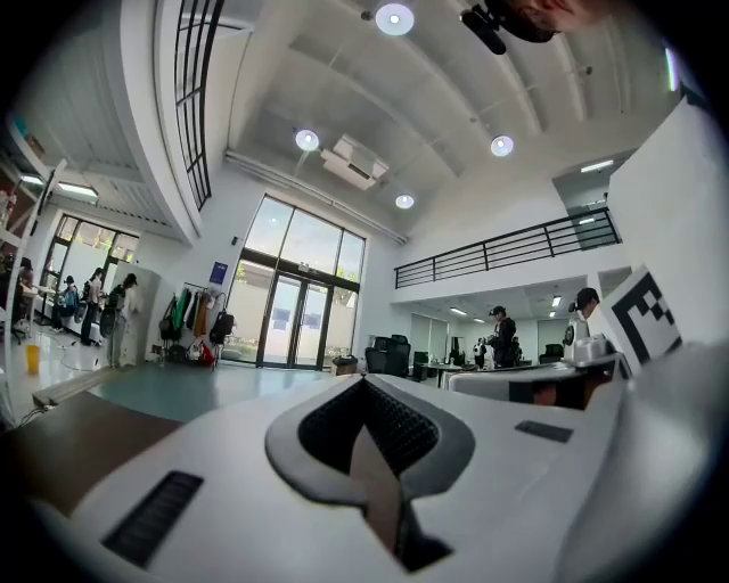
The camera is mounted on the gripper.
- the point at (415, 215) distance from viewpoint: 6159 millimeters
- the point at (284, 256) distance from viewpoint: 4303 millimeters
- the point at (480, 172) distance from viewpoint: 4106 millimeters
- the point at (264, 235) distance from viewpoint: 4025 millimeters
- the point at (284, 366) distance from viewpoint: 3947 millimeters
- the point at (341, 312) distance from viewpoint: 5163 millimeters
